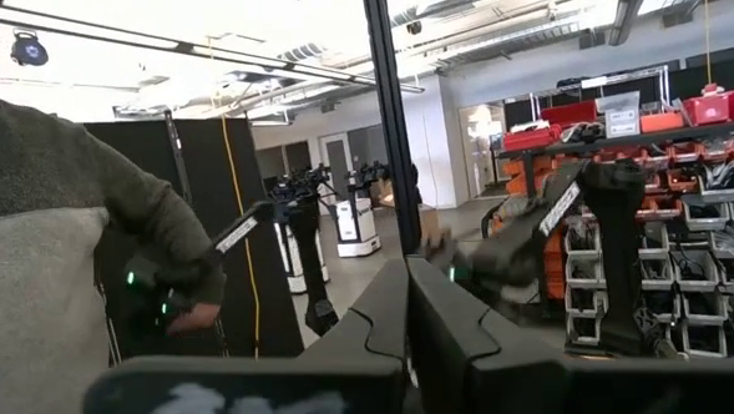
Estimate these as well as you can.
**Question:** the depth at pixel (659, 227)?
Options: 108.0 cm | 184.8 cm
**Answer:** 184.8 cm

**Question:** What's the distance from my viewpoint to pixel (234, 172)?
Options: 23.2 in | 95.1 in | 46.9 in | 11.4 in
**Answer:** 95.1 in

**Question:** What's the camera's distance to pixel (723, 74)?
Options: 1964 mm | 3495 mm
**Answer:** 3495 mm

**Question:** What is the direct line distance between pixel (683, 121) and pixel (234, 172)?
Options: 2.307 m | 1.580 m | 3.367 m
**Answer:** 2.307 m

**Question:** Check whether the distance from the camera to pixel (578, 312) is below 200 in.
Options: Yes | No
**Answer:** Yes

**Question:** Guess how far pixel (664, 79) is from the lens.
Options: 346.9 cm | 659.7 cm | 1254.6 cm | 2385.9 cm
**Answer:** 346.9 cm

